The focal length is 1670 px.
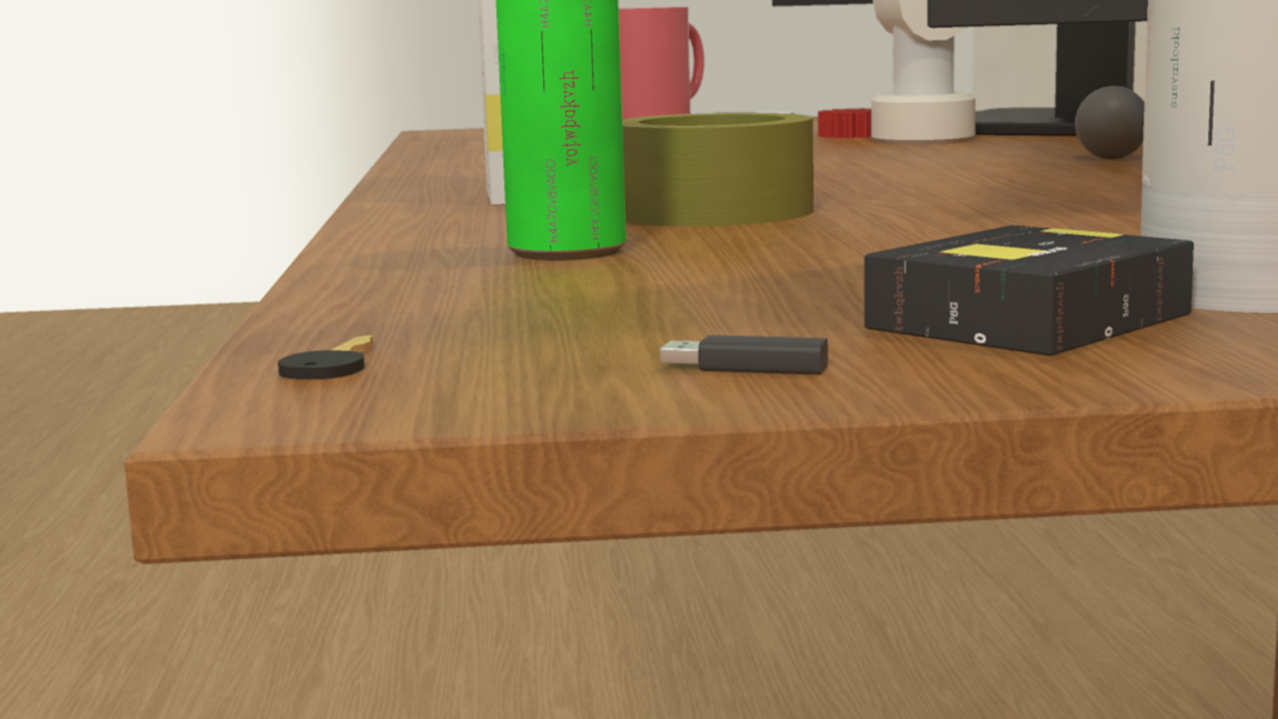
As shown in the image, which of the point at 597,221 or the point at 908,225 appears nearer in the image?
the point at 597,221

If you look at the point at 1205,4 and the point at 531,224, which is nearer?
the point at 1205,4

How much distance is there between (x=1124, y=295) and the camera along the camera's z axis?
53.2cm

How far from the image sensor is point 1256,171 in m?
0.556

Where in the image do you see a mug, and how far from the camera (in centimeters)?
[658, 61], 142.4 centimeters

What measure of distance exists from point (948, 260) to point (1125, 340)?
6.1 cm

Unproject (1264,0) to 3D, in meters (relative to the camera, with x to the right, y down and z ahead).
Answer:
(0.204, -0.117, 0.544)

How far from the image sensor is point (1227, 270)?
0.566 m

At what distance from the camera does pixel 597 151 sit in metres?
0.716

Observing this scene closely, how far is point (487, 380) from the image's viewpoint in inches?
19.57

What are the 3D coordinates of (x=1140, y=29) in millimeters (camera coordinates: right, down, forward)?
(1684, -1108, 5617)

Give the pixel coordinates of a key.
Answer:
[326,361]

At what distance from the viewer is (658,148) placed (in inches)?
32.34

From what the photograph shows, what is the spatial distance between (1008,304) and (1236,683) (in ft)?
6.319

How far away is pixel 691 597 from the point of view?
2.639 metres

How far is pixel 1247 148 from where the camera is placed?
55.6 centimetres

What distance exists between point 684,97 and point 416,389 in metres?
0.991

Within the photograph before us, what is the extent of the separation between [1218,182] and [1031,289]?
0.101m

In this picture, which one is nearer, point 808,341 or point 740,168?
point 808,341
